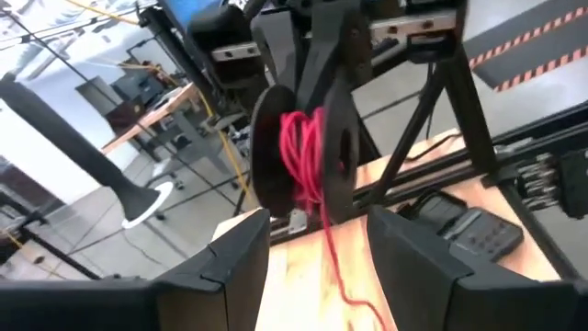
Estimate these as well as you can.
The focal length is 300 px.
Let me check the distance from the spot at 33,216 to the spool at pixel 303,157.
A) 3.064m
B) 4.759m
A
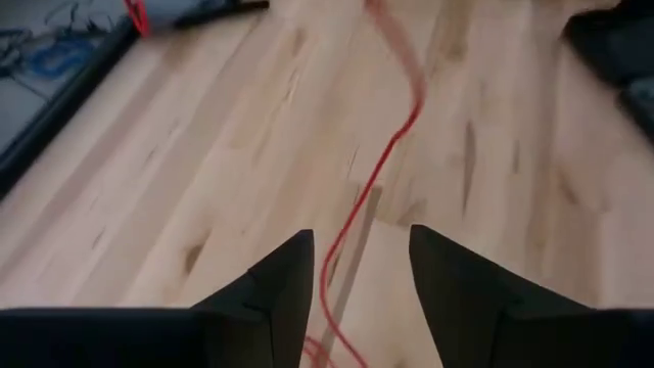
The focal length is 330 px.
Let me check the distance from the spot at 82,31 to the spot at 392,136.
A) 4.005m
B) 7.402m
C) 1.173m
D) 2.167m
D
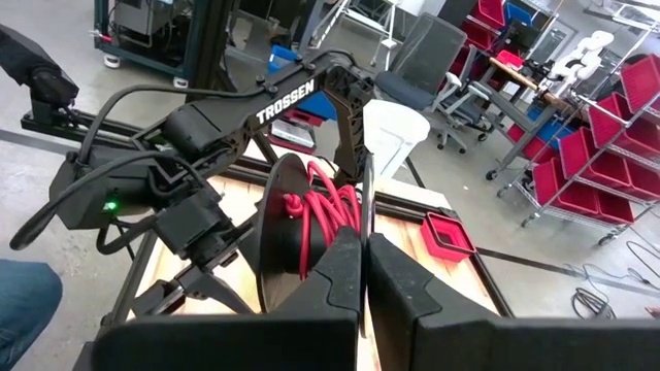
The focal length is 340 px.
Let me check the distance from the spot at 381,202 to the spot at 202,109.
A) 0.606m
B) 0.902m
A
